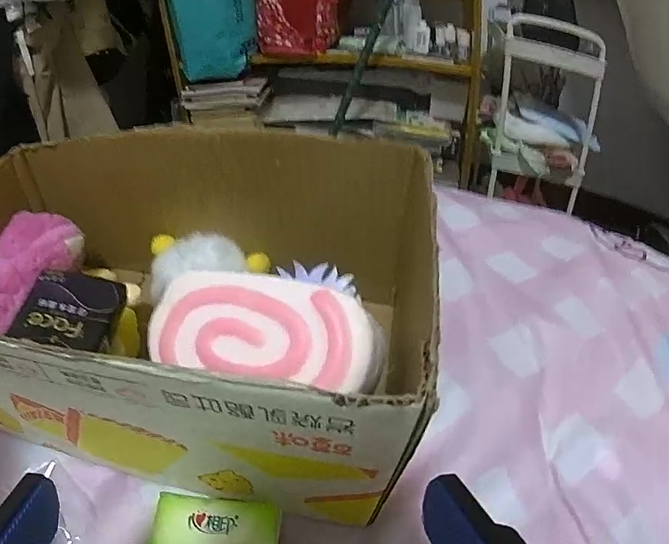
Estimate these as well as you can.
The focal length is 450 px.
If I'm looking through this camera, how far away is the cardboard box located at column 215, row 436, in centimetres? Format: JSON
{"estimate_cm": 13.6}

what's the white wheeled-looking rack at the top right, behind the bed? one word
cart

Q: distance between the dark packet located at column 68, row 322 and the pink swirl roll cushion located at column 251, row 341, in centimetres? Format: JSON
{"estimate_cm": 9.7}

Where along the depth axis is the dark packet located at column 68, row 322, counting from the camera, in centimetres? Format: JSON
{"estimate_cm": 17.4}

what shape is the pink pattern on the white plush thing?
a spiral swirl

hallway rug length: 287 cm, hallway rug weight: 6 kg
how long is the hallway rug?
287 cm

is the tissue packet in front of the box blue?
No, the packet in front of the box is green.

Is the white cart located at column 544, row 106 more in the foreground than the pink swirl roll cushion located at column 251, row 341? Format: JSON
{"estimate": false}

